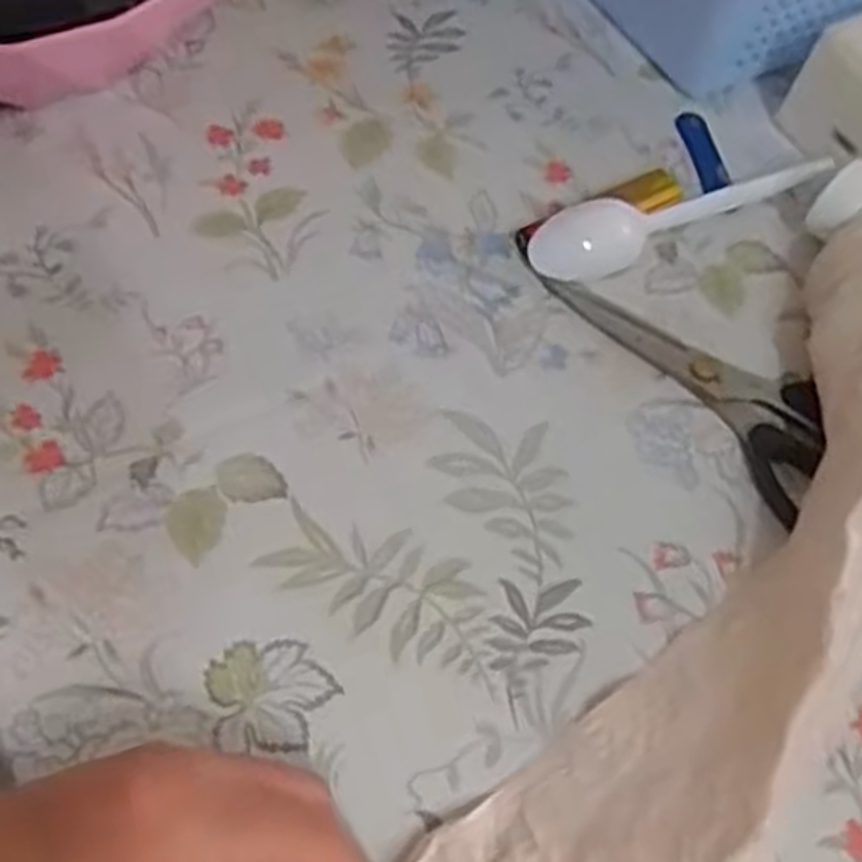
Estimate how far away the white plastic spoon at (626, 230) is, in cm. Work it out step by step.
Edges: (534, 273), (824, 156)
Physical size parallel to the image plane ≈ 13.9 cm
Size in the image = √((824 - 534)² + (273 - 156)²) = 313 px
Focal length ≈ 1080 px
Distance = focal length × physical size / size in the image = 1080 × 13.9 / 313 = 48.0 cm
